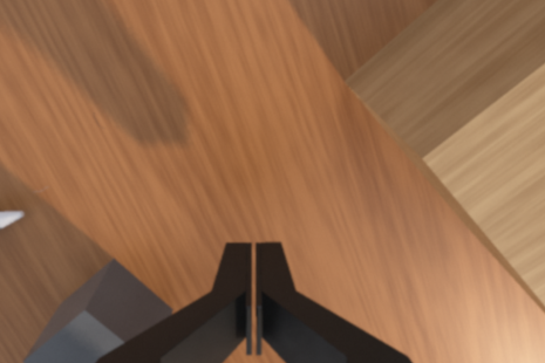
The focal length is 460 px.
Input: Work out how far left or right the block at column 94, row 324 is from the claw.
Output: 4.3 centimetres left
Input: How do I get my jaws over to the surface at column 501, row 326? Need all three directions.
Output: 8.3 centimetres right / 3.9 centimetres down / 2.3 centimetres forward
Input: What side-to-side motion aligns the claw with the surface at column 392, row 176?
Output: 4.1 centimetres right
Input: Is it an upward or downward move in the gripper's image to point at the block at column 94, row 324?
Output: down
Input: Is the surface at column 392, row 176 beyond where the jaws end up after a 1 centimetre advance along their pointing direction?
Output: yes
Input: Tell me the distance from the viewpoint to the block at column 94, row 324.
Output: about 12.3 centimetres
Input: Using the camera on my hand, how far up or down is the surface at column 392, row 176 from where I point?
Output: 1.5 centimetres up
